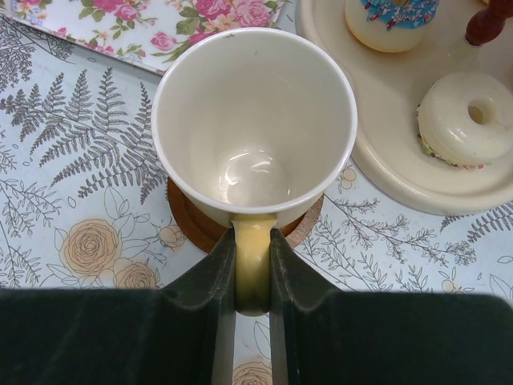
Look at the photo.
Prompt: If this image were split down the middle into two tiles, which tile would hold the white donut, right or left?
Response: right

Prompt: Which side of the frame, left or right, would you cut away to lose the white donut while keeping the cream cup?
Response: right

